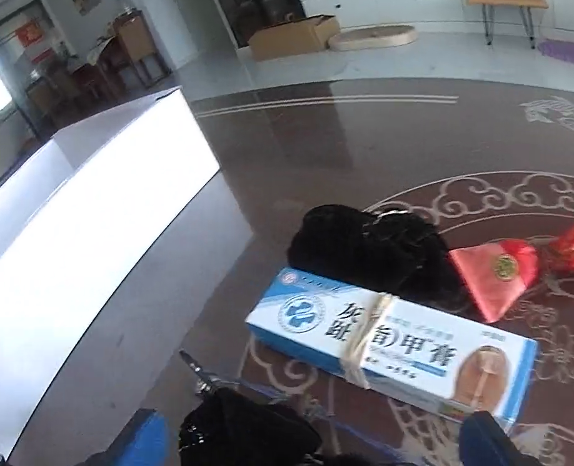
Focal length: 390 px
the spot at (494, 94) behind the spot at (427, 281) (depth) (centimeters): 17
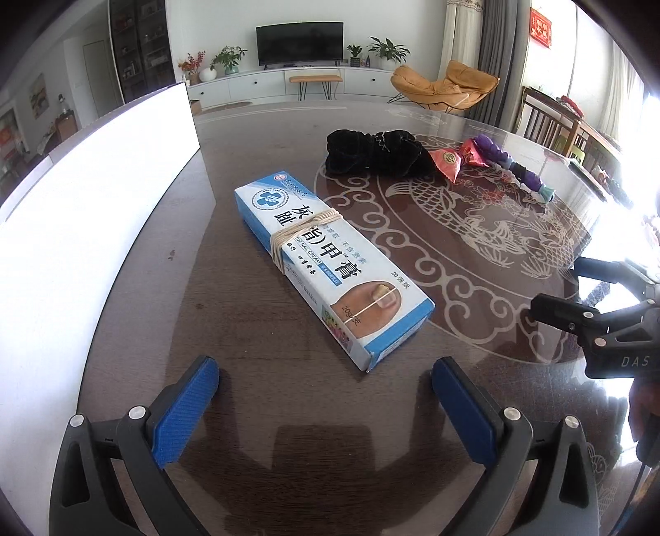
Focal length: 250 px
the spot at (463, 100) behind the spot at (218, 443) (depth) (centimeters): 110
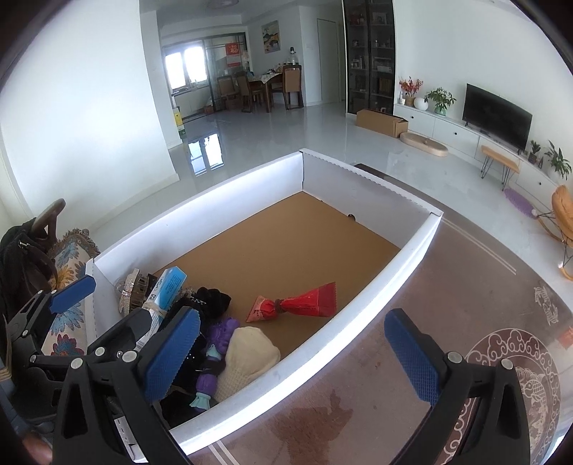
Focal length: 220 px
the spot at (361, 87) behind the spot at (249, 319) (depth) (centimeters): 211
